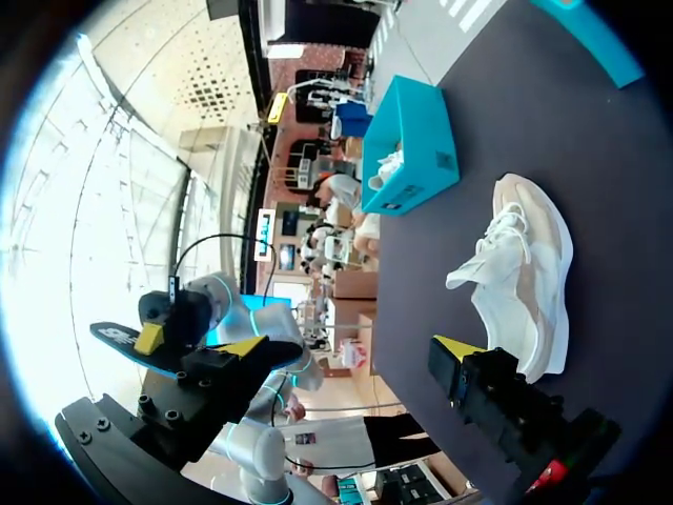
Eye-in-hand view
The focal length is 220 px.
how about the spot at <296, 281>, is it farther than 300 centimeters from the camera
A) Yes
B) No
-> A
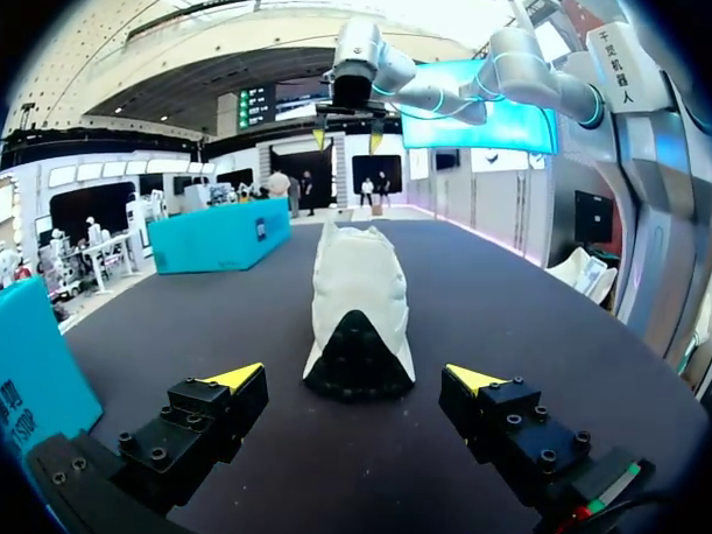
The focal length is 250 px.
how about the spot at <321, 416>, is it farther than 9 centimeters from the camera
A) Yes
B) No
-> A
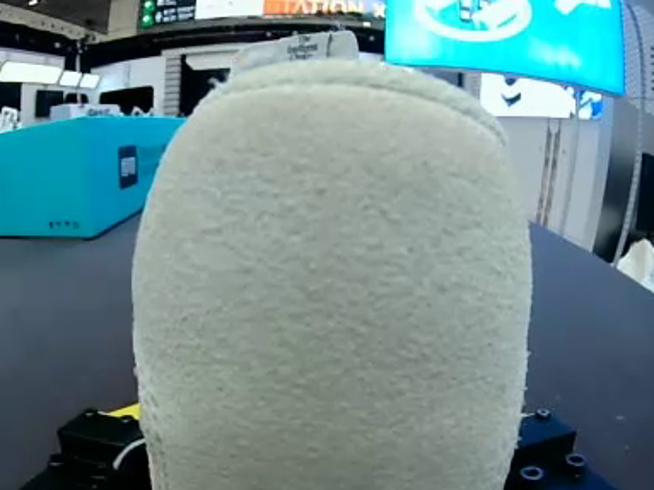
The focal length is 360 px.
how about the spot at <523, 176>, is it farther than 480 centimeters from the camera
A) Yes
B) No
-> B
